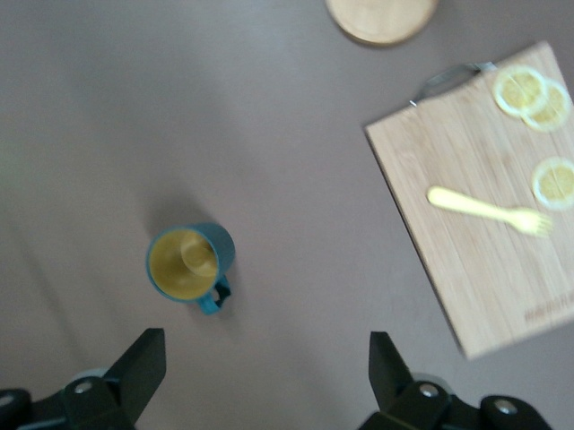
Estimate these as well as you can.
Moving the handle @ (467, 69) away from the photo's centre by pulling: which side is the puller on, right or left?
Right
In standard pixel coordinates, does the handle have a smaller x-coordinate than the mug?
No
Suppose the image is mirrored across its vertical midline. Is the mug then right or left of centre?
Right
